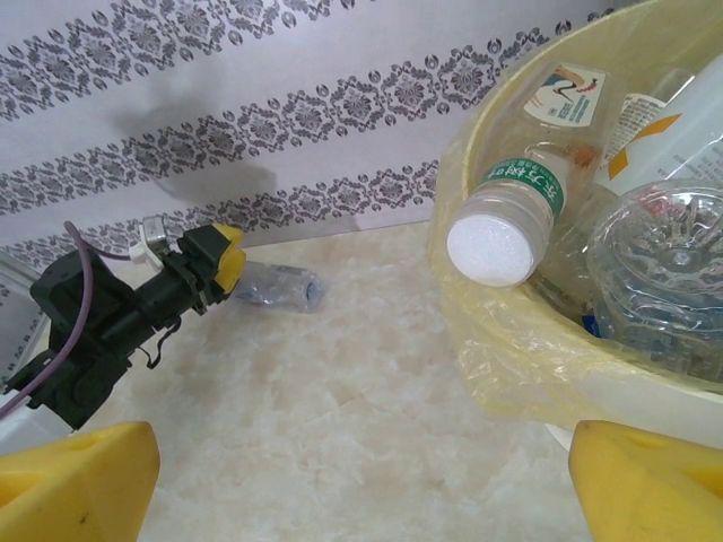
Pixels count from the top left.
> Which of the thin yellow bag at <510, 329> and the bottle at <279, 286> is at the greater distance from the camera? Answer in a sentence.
Of the thin yellow bag at <510, 329> and the bottle at <279, 286>, the one sitting further away is the bottle.
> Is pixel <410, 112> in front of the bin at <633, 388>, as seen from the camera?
Nope
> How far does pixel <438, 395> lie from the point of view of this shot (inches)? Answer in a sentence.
The depth of pixel <438, 395> is 19.3 inches.
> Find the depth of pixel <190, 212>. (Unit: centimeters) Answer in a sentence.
Pixel <190, 212> sits 67.0 centimeters from the camera.
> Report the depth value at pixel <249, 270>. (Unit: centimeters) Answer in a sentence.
The camera sees pixel <249, 270> at a depth of 64.6 centimeters.
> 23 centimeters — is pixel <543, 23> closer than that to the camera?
Nope
